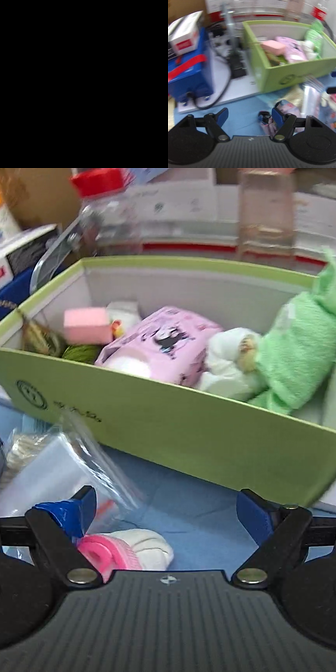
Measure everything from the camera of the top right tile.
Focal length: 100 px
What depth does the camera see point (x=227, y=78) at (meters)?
0.223 meters.

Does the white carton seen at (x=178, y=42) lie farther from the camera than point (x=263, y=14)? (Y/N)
N.

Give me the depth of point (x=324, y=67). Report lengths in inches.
7.5 inches.

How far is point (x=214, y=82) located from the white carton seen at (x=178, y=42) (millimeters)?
126 millimeters.

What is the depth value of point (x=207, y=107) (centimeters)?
17.9 centimeters.

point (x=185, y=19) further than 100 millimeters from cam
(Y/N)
Y.

